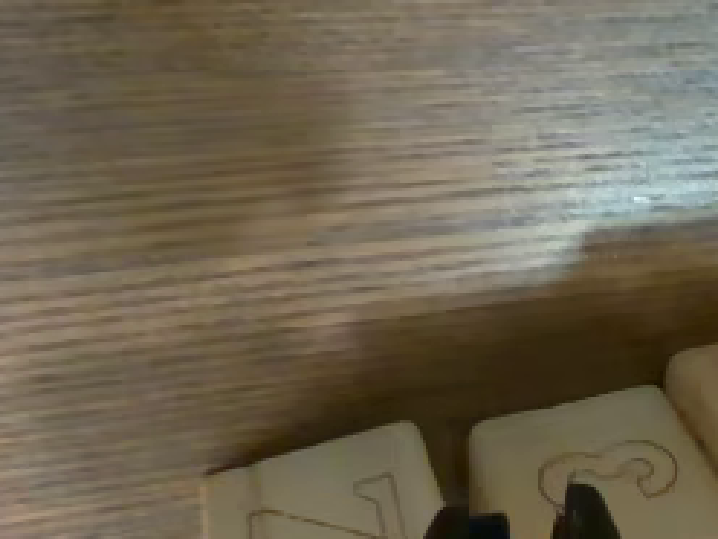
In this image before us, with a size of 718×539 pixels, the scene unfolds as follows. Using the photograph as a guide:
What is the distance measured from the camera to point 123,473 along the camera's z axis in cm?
12.8

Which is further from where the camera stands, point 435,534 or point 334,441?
point 334,441

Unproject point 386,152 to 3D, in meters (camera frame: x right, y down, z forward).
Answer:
(0.003, -0.013, 0.107)

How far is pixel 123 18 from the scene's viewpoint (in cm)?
9.5

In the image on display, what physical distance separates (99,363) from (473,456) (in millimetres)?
50

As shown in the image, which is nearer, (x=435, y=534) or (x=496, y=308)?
(x=435, y=534)

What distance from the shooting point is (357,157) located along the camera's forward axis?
0.350ft

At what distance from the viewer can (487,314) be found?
12.3 centimetres

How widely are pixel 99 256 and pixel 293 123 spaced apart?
0.026 metres

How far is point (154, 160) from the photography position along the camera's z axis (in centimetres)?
10.3

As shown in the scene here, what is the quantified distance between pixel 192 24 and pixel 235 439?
56 mm

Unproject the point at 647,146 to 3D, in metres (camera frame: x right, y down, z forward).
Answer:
(0.036, -0.015, 0.112)

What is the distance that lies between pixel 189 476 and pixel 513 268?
0.167ft

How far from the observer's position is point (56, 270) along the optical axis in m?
0.109

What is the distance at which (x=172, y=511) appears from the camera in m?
0.133

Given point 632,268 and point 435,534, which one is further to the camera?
point 632,268

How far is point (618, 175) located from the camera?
0.373 ft

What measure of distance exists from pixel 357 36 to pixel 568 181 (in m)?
0.032

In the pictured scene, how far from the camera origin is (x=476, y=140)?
108 mm

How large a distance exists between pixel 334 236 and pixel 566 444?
0.145 feet

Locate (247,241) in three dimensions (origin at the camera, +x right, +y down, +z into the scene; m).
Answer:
(-0.012, -0.003, 0.111)
